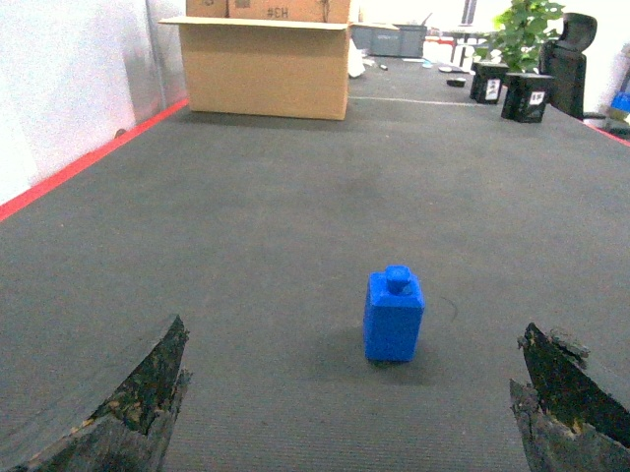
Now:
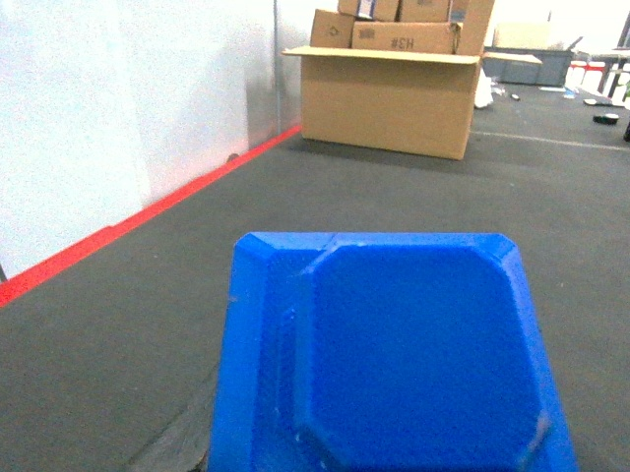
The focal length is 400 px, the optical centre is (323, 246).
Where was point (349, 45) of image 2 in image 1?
[226, 15]
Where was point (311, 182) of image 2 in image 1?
[208, 148]
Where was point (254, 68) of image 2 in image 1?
[130, 42]
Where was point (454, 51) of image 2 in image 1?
[325, 20]
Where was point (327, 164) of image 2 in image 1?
[220, 132]
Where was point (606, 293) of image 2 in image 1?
[463, 205]
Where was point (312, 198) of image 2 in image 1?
[212, 161]
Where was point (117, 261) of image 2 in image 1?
[19, 234]
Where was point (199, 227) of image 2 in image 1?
[102, 196]
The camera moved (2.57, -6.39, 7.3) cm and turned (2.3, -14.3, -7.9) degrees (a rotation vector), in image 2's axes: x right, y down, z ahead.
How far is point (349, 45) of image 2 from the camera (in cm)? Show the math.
Match in image 1: (226, 15)
Lens distortion: small
With the camera's turn undone = (226, 15) rotated by (-2.3, 14.3, 7.9) degrees = (358, 36)
Parallax in x = 358 − 349 = 9 px, too small to triangulate
Depth by eye ≈ 106.0 cm
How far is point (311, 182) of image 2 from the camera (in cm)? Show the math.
Match in image 1: (208, 148)
Lens distortion: small
With the camera's turn undone = (208, 148) rotated by (-2.3, 14.3, 7.9) degrees = (324, 160)
Parallax in y = 160 − 182 = -22 px
Pixels from centre = 160 − 246 = -86 px
Depth = (focal length × move down − pixels from centre × move ahead) / parallax = (400 × (-6.39) − (-86) × 7.3) / (-22) = (-2556 − (-627.8)) / (-22) = -1928.2 / (-22) = 87.6 cm
